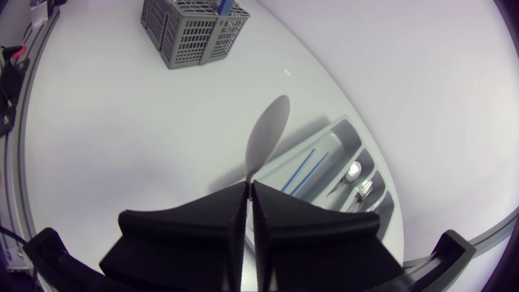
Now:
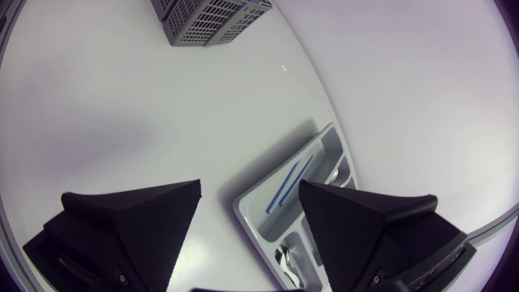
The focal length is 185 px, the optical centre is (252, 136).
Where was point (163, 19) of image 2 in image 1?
[159, 49]
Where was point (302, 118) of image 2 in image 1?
[312, 115]
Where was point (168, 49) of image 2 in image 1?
[166, 73]
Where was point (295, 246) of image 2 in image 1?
hidden
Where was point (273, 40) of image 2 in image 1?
[274, 49]
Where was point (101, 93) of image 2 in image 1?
[112, 110]
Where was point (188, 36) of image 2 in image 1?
[180, 58]
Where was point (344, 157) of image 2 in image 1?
[364, 150]
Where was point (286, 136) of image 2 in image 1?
[293, 134]
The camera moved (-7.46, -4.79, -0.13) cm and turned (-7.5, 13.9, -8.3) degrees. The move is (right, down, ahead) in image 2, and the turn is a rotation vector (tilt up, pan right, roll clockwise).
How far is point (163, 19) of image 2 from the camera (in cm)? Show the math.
Same point in image 1: (159, 49)
Lens distortion: too large to triangulate
Depth ≈ 23.6 cm
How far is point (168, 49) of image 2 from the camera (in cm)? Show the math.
Same point in image 1: (166, 73)
Lens distortion: too large to triangulate
Depth ≈ 23.8 cm
